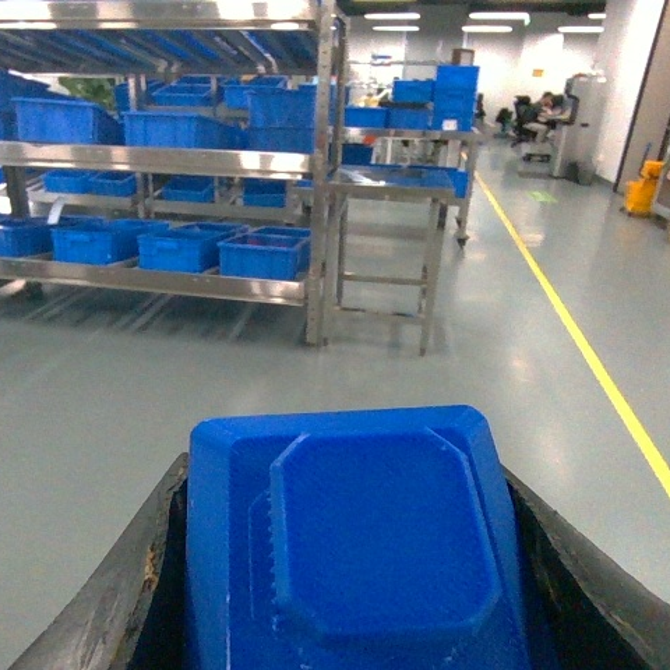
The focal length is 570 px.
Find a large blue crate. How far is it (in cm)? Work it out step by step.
Pixel: (62, 122)
Edge pixels: (67, 143), (69, 100)
Size in pixels = sqrt((69 - 67)^2 + (143 - 100)^2) = 43 px
Actual size: about 16.5 cm
Distance from the camera = focal length * actual size / size in pixels = 570 * 16.5 / 43 = 218.7 cm
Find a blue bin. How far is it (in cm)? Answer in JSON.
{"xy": [352, 543], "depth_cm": 6.8}
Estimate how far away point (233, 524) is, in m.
0.070
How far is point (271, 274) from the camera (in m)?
2.380
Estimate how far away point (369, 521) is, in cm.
7.0
